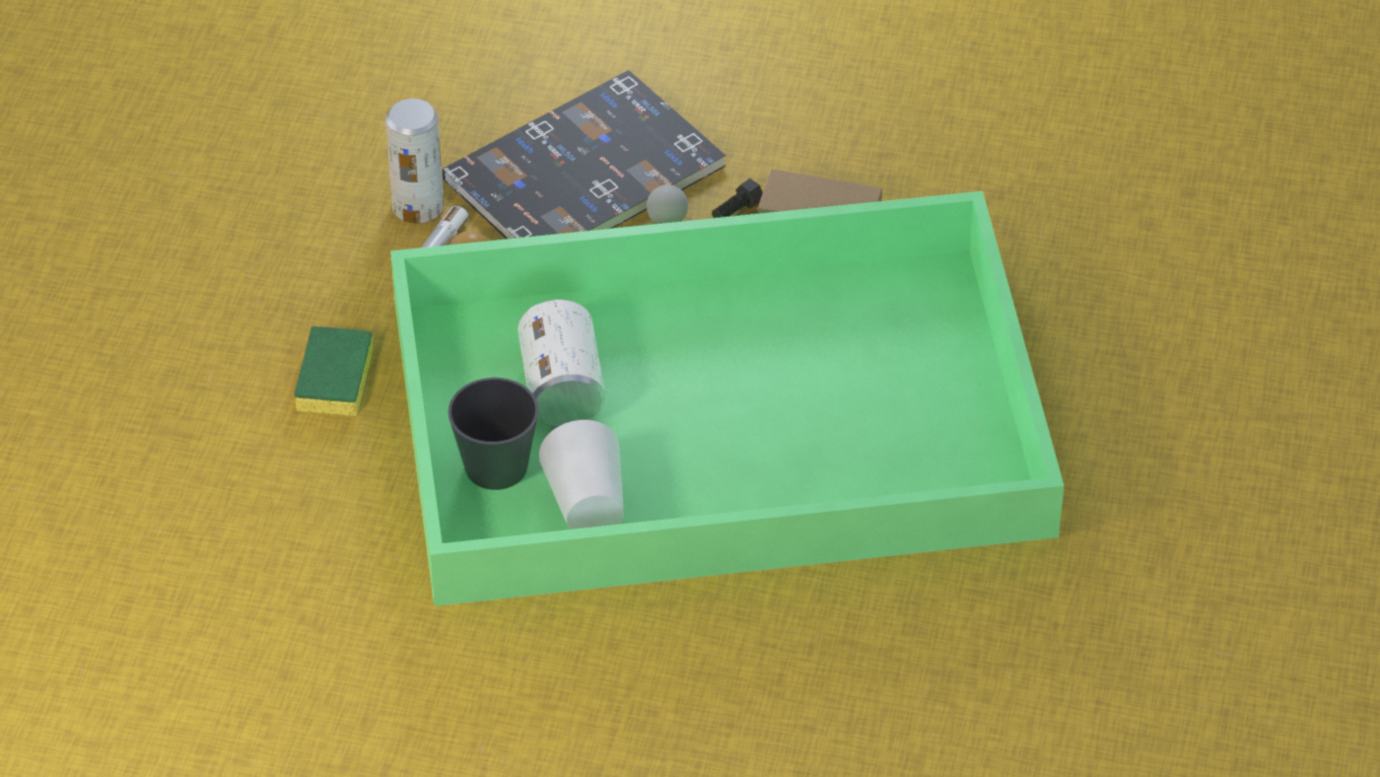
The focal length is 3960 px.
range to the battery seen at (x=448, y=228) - 4.0 meters
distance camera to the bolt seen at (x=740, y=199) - 4.1 meters
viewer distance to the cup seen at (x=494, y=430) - 3.9 meters
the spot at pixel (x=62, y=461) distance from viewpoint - 3.9 meters
